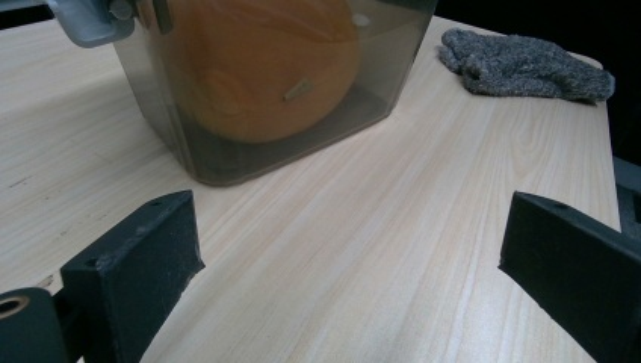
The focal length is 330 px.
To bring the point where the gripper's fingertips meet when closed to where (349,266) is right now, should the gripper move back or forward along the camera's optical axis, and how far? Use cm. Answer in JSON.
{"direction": "forward", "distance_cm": 7.2}

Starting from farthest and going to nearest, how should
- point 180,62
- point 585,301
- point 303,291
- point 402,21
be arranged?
1. point 402,21
2. point 303,291
3. point 180,62
4. point 585,301

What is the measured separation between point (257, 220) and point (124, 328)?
0.463 ft

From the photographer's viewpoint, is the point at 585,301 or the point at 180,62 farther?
the point at 180,62

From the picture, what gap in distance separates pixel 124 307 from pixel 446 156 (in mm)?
253

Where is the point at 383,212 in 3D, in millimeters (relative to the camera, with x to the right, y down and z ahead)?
(41, 20, 217)

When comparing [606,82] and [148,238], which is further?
[606,82]

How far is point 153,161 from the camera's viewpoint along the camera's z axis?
0.761ft

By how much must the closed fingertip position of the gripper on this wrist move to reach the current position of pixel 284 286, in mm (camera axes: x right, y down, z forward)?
(-28, 48, 59)

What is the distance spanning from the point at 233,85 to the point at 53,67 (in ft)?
0.855

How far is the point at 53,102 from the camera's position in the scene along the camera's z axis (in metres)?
0.272

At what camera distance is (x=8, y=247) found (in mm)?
174

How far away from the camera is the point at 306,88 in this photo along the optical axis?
0.204 meters

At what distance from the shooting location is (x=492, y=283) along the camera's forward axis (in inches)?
7.30

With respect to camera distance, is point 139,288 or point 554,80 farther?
point 554,80

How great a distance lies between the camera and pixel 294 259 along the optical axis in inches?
7.28

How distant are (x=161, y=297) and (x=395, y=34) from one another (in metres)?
0.219

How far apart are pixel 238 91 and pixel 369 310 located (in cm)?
13.3

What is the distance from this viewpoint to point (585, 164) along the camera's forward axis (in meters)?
0.277

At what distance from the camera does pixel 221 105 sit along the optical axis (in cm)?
17.6

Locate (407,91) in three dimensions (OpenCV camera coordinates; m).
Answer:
(0.090, -0.094, 0.341)

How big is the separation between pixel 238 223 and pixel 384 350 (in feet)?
0.352

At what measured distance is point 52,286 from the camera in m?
0.161

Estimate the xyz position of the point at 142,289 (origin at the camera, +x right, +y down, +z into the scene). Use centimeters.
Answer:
(-3.6, 2.2, 6.7)

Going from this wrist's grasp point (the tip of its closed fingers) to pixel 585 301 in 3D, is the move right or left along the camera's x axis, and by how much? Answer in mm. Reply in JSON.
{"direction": "right", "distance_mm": 40}

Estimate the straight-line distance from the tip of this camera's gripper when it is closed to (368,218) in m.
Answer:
0.102

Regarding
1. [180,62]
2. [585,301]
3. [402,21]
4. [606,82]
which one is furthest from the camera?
[606,82]
